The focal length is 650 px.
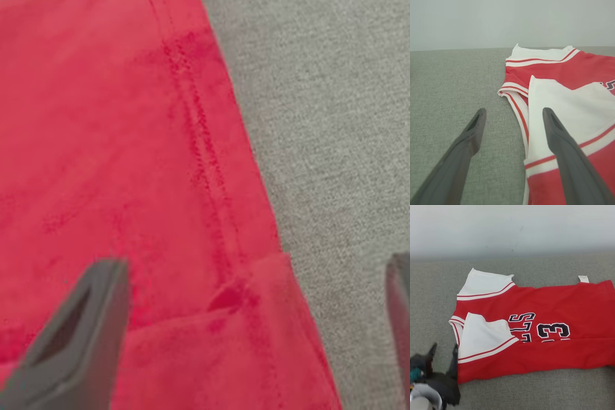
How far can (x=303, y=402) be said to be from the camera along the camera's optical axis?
0.497ft

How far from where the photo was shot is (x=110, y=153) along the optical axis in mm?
230

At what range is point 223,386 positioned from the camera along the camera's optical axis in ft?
0.52

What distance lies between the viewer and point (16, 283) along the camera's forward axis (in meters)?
0.20

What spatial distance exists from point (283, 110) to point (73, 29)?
0.10 metres

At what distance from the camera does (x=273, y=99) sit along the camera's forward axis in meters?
0.23

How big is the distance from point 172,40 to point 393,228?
0.11m

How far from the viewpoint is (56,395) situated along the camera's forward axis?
0.270ft

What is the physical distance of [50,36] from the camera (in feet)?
0.88

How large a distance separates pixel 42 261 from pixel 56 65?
0.09 metres

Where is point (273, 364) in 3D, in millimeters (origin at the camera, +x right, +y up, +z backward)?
(17, -40, -160)

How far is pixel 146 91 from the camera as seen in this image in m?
0.24

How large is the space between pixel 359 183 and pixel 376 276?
0.110 ft

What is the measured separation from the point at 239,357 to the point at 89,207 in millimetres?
81

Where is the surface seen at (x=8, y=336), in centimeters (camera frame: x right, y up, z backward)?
(-5.6, -3.8, -18.8)

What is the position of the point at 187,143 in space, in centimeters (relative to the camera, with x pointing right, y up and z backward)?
(-0.5, 2.1, -22.1)

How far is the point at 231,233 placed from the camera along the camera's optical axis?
0.20 meters
